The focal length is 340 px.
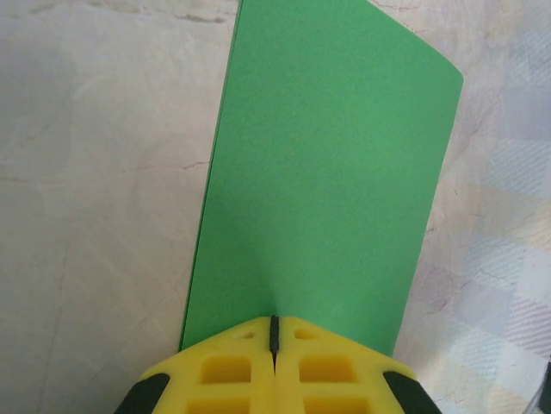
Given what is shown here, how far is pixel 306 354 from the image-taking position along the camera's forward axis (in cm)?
6.9

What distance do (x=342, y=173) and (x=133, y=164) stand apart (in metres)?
0.054

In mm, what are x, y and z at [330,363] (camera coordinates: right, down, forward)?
(12, 32, 70)

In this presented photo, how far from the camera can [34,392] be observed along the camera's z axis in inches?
2.07

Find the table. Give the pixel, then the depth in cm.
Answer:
[95, 216], 5.2 cm

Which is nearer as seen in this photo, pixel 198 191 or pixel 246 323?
pixel 198 191

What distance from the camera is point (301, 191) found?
3.20 inches

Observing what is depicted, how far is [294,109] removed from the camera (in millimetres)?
74

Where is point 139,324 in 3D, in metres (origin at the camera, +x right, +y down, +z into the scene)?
(-0.024, 0.021, 0.061)

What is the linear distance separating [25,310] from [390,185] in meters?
0.093

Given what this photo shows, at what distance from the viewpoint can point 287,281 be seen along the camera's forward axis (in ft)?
0.279

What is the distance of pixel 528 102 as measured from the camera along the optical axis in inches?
6.32

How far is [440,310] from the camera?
0.151 meters

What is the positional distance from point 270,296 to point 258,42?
0.184 feet

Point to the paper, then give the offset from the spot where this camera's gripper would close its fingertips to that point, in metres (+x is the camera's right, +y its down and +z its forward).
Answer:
(323, 173), offset (0.012, -0.044, -0.008)

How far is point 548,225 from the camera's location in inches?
9.77

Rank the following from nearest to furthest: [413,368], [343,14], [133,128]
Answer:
[133,128]
[343,14]
[413,368]

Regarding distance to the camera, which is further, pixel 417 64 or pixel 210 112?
pixel 417 64
